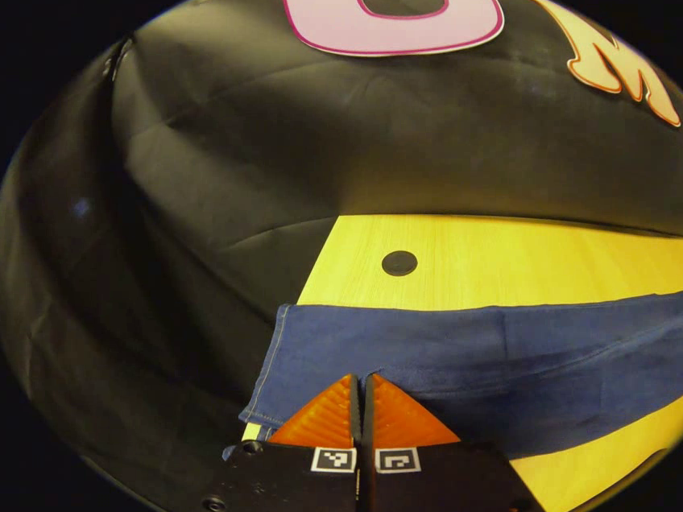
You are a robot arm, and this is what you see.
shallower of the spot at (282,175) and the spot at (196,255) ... spot at (282,175)
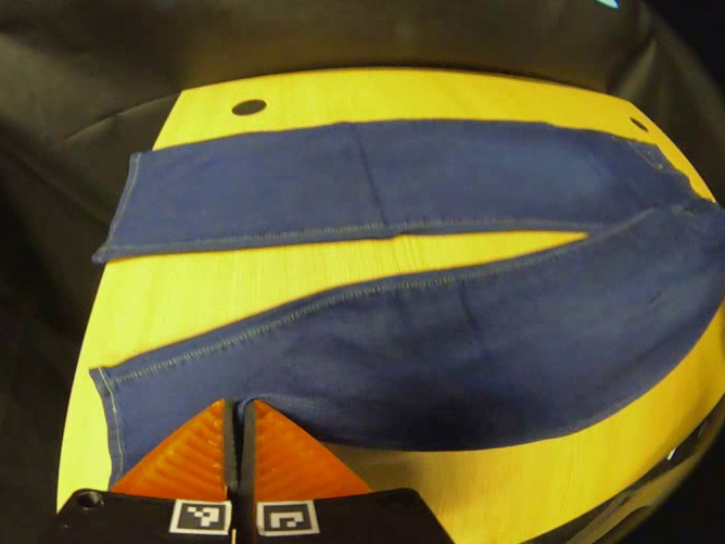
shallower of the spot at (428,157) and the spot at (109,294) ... spot at (109,294)
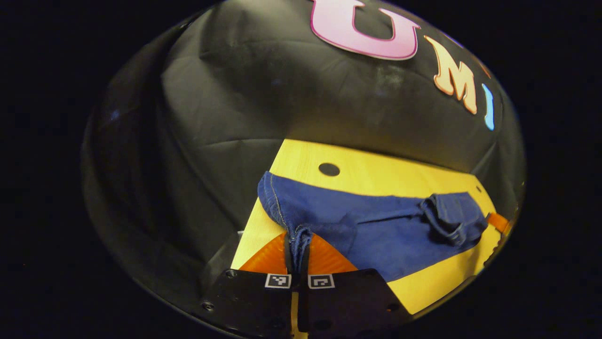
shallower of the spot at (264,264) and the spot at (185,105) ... spot at (264,264)
